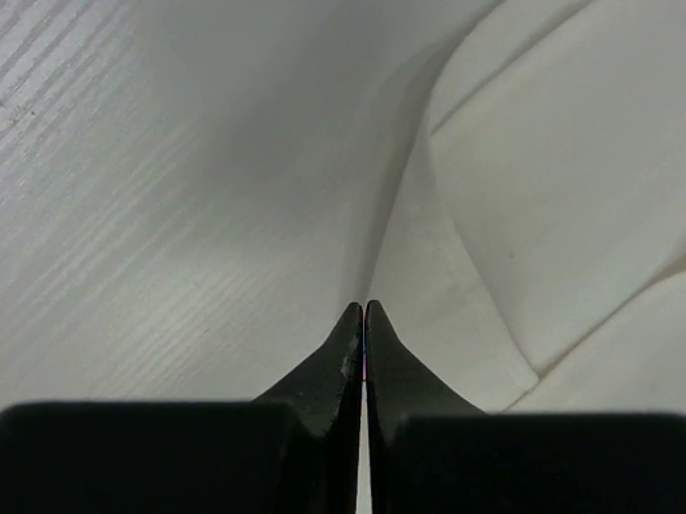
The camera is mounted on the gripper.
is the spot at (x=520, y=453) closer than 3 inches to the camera yes
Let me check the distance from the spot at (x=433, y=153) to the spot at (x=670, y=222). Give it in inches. 5.1
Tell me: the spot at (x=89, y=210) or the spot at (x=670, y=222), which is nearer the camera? spot at (x=89, y=210)
